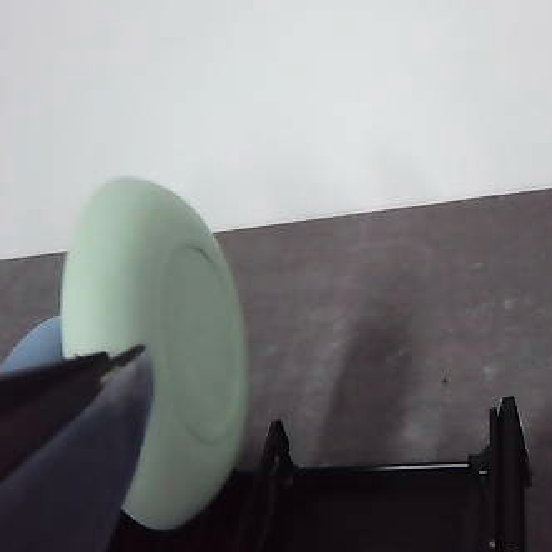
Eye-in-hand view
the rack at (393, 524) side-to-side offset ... right: 1.5 cm
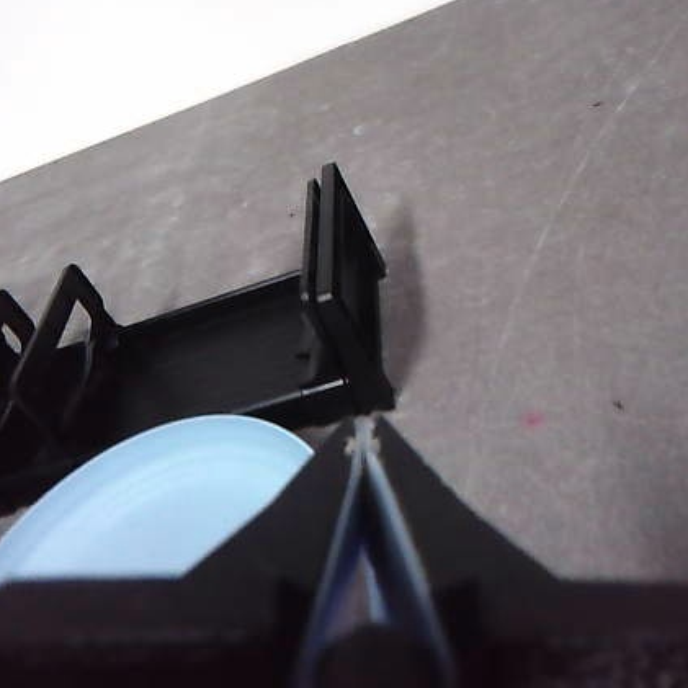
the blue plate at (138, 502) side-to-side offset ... left: 11.5 cm
